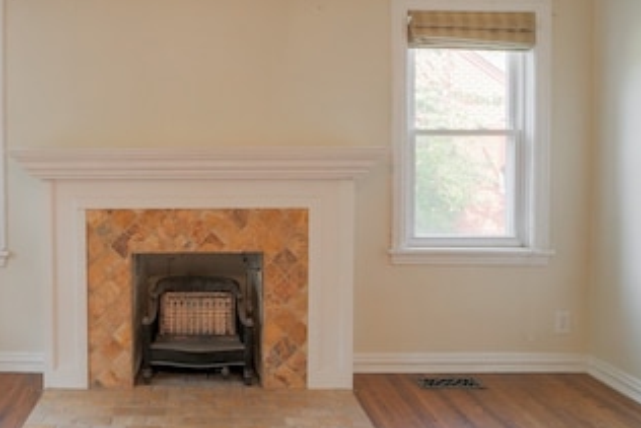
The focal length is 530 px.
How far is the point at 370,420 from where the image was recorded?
285cm

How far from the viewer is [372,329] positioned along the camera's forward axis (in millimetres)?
3424

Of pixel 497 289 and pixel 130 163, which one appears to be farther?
pixel 497 289

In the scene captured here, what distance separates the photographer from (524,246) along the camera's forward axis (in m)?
3.63

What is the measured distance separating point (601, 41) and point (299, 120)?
1.80 m

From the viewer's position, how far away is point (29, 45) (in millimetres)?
2714

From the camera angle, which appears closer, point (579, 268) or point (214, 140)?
point (214, 140)

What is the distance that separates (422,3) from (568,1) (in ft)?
2.83

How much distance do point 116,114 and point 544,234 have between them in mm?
2628

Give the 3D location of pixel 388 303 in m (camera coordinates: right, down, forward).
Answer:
(0.35, 0.51, 3.43)

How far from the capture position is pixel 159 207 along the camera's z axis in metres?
2.80

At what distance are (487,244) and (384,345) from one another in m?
0.88

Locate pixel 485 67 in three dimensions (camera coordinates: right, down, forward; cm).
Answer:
(94, -91, 348)

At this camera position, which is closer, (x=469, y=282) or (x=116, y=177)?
(x=116, y=177)

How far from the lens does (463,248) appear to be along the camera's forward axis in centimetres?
351

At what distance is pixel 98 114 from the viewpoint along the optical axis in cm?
286

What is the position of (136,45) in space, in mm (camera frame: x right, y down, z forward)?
(-1073, -987, 2859)

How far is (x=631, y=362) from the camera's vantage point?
3.48m

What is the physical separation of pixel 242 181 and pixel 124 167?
2.11 ft

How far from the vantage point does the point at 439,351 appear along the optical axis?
3531 mm

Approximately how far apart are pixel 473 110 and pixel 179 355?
2285 millimetres
